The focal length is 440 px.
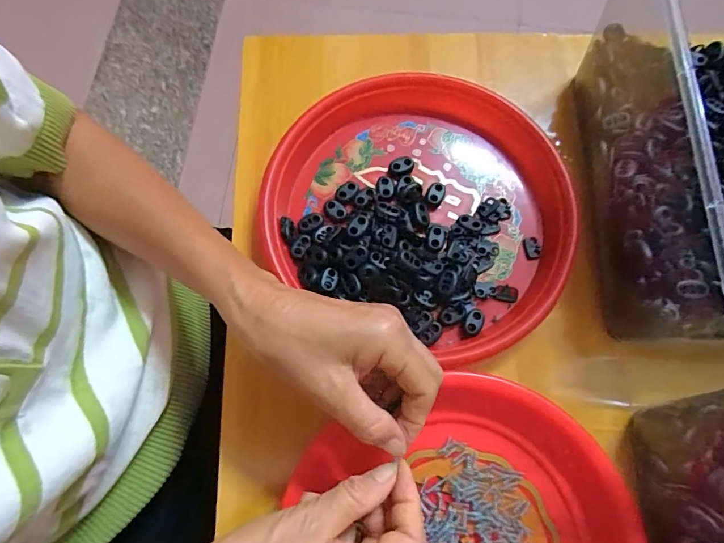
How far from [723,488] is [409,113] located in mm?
352

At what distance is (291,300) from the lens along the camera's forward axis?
0.255 meters

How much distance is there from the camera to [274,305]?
251mm

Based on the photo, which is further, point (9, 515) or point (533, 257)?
point (533, 257)

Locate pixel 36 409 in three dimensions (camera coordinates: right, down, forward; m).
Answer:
(-0.180, 0.076, 0.246)

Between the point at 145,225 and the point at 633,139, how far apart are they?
1.170 ft

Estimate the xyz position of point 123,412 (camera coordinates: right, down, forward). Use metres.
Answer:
(-0.153, 0.091, 0.286)

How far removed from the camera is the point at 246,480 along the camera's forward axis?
311 mm

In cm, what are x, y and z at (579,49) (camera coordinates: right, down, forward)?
(20.8, -21.2, 42.3)

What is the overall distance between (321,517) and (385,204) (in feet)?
0.739

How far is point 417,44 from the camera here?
1.432 feet

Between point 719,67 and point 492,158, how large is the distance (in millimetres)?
213

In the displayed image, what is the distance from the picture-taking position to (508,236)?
363 millimetres

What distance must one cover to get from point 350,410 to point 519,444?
0.149 meters

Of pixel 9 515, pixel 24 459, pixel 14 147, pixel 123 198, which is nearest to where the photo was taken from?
pixel 9 515

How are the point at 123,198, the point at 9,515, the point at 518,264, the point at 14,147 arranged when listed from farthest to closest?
1. the point at 518,264
2. the point at 123,198
3. the point at 14,147
4. the point at 9,515

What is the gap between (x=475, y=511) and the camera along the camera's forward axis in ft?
0.982

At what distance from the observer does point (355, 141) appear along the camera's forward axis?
1.269 ft

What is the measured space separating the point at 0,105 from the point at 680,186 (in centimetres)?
43.1

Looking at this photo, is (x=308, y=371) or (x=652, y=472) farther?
(x=652, y=472)

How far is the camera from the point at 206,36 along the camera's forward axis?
1048mm

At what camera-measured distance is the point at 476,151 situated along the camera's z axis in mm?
388
